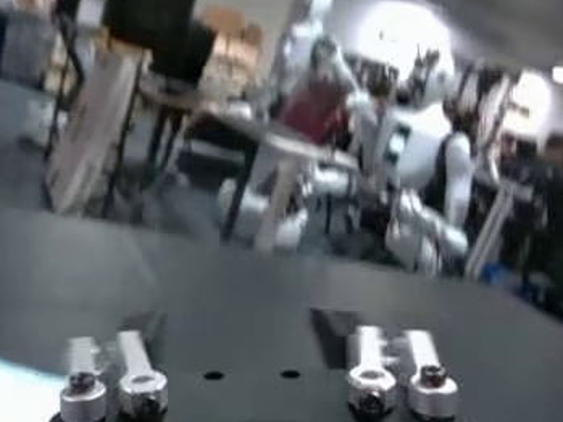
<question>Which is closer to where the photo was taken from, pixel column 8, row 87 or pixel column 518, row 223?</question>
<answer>pixel column 518, row 223</answer>
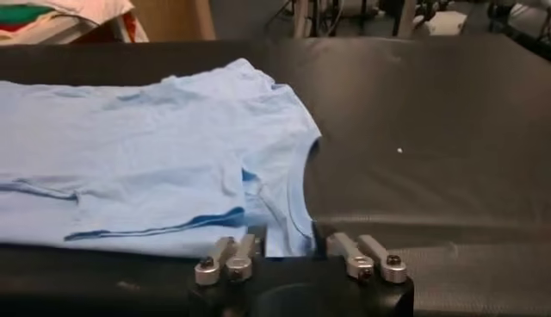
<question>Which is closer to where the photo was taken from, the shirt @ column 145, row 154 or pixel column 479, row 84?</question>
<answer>the shirt @ column 145, row 154</answer>
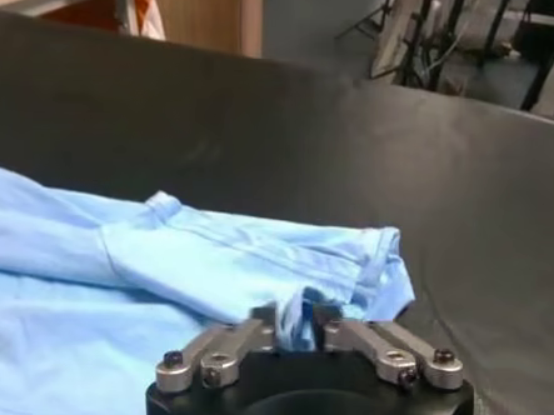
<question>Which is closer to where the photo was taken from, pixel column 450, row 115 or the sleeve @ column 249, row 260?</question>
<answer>the sleeve @ column 249, row 260</answer>
